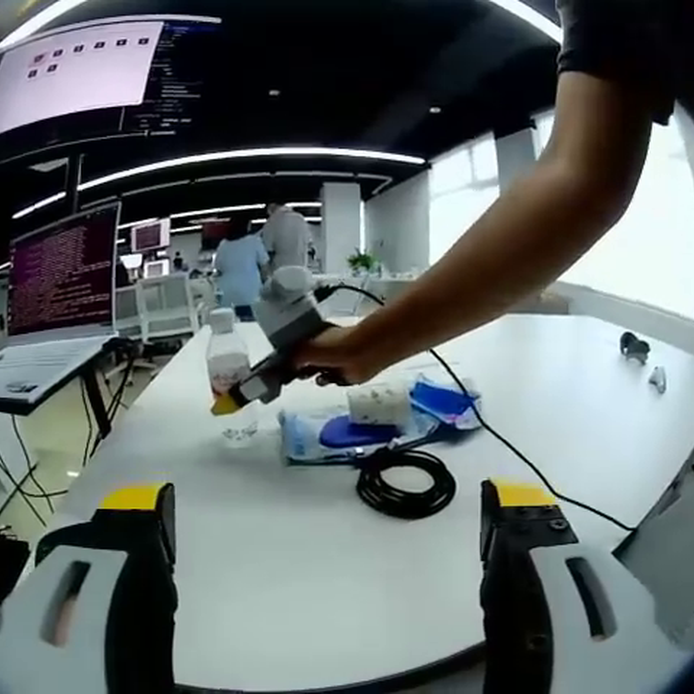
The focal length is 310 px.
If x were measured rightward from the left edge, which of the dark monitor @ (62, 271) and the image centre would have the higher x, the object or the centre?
The centre

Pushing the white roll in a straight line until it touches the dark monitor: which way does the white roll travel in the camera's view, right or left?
Left

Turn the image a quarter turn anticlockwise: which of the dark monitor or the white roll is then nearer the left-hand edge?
The dark monitor

